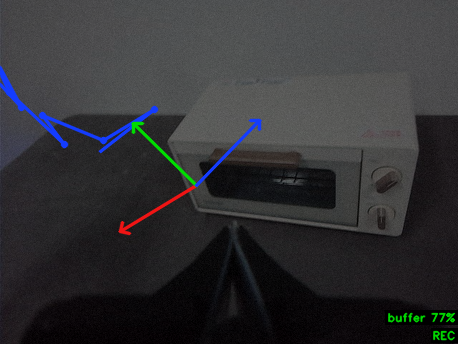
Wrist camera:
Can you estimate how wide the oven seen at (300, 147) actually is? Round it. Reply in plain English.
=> Best guess: 0.35 m.
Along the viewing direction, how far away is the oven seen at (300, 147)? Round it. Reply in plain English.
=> 0.45 m from the camera.
